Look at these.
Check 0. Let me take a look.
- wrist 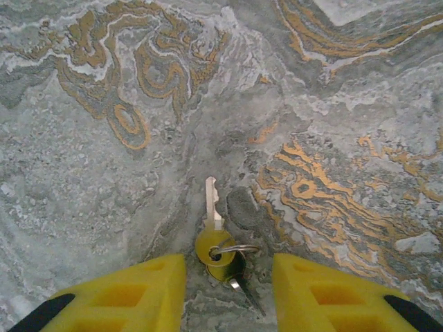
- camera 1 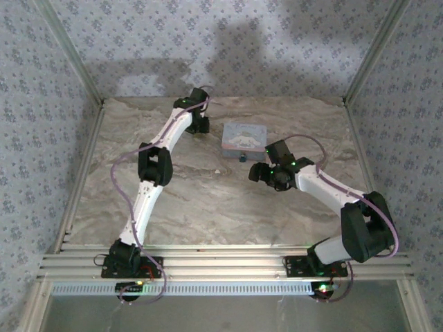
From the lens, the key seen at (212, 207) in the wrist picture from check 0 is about 9.3 cm away.
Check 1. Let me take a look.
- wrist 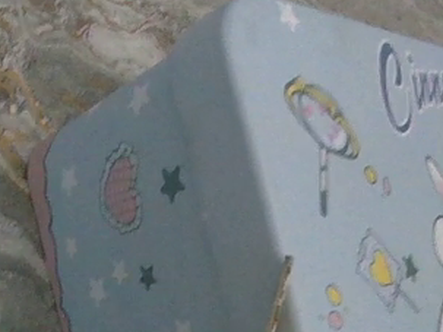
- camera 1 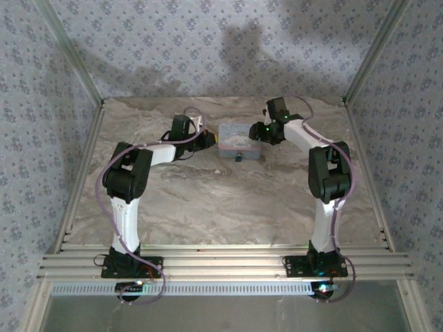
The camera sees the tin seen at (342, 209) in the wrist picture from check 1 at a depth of 10.3 cm.
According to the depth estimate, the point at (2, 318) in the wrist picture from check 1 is 13.0 cm from the camera.
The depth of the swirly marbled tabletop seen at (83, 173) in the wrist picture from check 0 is 9.0 cm.
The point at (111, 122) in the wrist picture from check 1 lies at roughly 11.9 cm from the camera.
